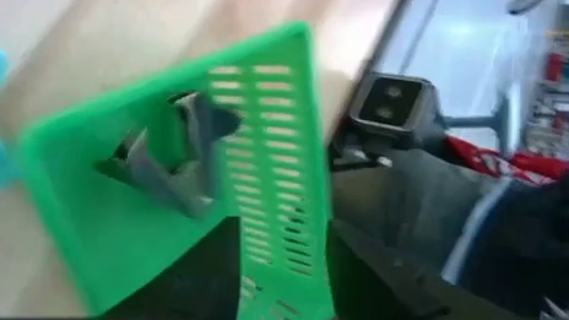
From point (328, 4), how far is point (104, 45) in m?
0.16

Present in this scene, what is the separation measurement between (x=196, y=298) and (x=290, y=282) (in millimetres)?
162

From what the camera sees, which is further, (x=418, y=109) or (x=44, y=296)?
(x=418, y=109)

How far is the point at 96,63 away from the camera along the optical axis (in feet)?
0.46

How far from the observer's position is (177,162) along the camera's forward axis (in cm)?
17.7

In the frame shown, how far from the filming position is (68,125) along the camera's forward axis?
3.29 inches

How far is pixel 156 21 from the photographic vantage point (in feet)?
0.52

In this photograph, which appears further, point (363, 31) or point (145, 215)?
point (363, 31)

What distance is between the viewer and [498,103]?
4.077ft

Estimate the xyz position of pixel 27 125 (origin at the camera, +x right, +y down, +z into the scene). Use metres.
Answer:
(-0.087, -0.012, 0.126)

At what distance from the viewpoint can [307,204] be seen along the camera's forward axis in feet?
0.63

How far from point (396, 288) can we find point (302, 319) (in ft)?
0.49

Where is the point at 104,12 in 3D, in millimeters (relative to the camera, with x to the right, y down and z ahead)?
(-66, -54, 141)

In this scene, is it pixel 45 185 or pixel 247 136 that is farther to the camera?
pixel 247 136

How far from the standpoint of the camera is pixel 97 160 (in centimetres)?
14.6

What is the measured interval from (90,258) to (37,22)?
8.9cm

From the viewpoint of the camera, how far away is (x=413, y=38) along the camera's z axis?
98.98 inches
